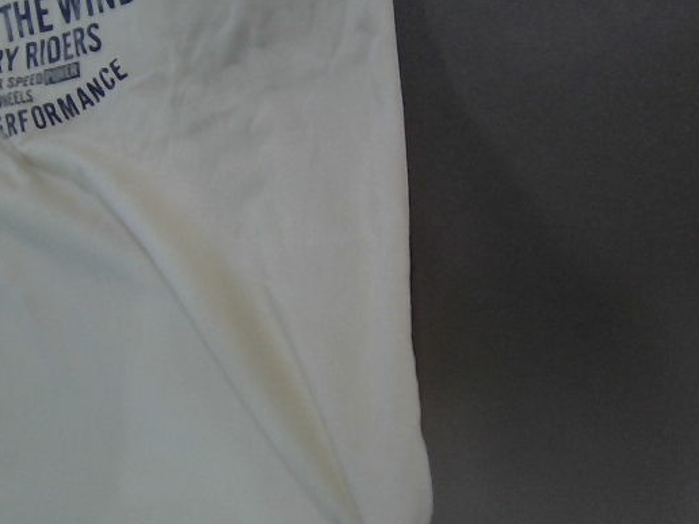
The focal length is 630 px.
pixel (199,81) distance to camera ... 27 cm
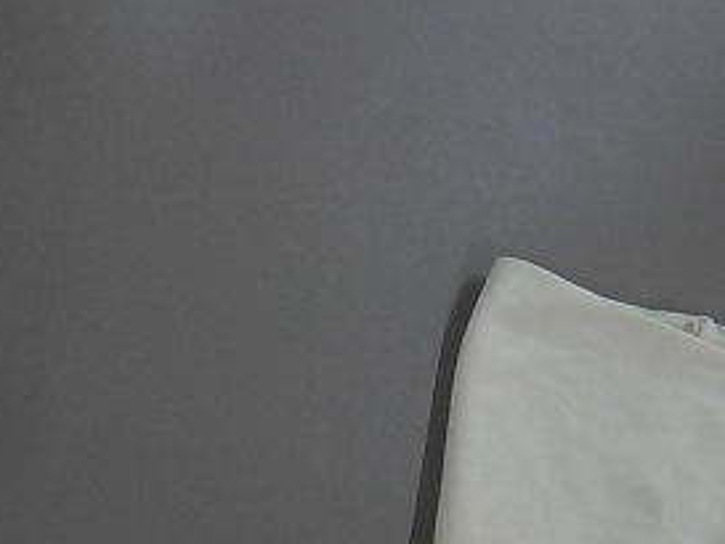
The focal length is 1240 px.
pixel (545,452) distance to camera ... 36 cm
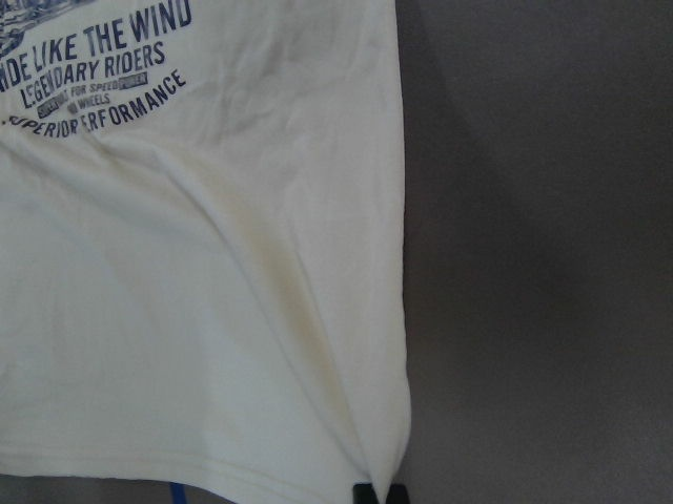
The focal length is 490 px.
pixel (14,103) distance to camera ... 31 cm
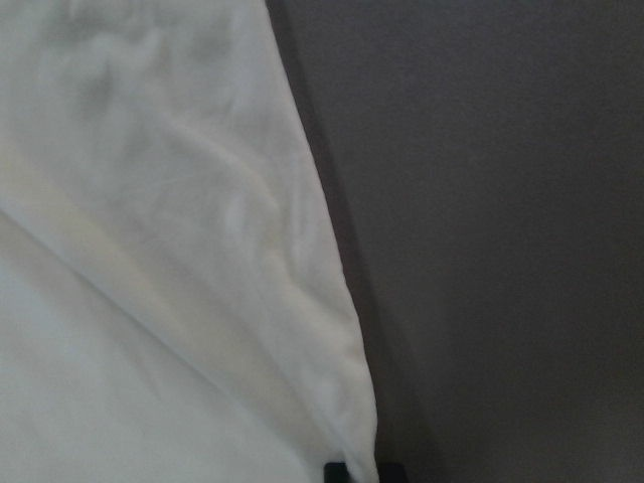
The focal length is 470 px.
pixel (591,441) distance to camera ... 14 cm
